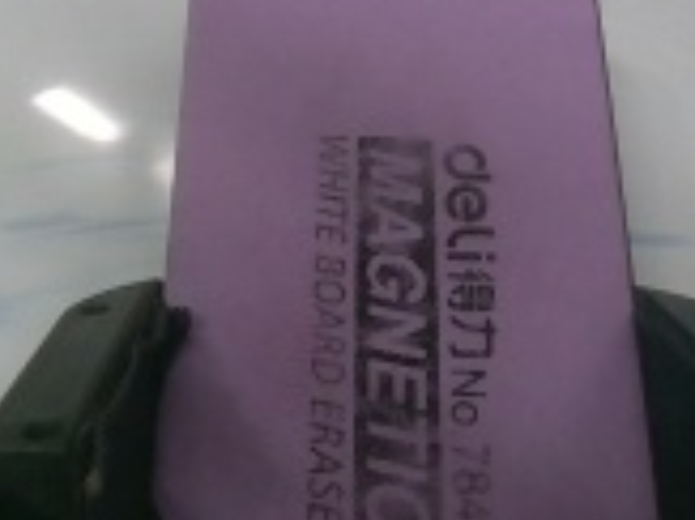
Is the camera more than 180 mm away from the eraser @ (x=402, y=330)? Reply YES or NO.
NO
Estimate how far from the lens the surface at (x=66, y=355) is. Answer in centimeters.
7.6 cm
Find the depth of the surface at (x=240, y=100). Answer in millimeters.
96 mm
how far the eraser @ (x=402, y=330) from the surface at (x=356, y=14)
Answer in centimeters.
3.6 cm
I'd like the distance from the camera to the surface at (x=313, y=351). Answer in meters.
0.085 m
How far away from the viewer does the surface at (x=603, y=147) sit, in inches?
3.7 in
